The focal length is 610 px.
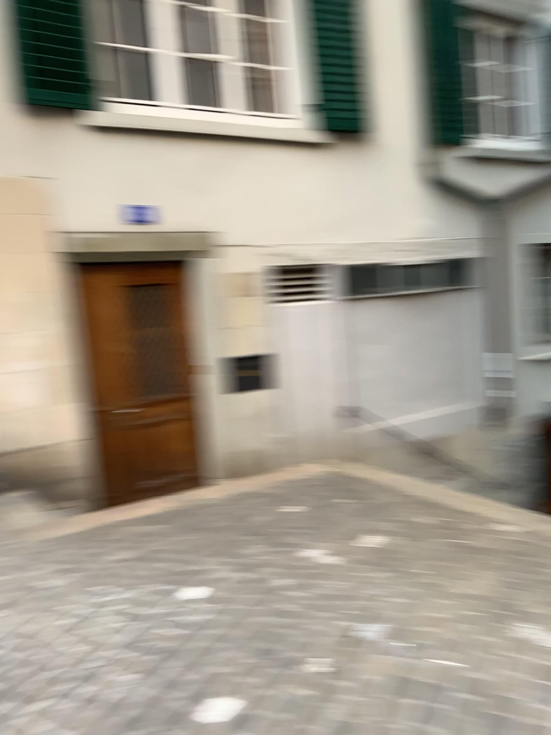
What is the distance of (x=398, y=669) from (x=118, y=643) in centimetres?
107

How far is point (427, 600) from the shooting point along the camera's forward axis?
2543mm

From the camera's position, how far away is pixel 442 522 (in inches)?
137

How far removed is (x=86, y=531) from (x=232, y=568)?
1149 millimetres

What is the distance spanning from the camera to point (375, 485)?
14.2 ft

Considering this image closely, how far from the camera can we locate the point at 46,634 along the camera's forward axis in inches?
97.1

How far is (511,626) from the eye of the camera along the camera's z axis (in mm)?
2326

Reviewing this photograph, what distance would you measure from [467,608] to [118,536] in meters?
1.98

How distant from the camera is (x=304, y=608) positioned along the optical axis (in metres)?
2.54

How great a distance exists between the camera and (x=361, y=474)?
473 centimetres

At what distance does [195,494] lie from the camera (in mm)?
4359

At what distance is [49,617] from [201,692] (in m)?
0.89

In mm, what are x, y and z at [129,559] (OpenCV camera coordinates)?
(-748, 1032, 3160)

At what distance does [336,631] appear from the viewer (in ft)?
7.70

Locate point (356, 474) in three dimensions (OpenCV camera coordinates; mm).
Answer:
(631, 883, 4742)

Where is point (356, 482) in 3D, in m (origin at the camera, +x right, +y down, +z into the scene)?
(0.59, 0.89, 4.46)
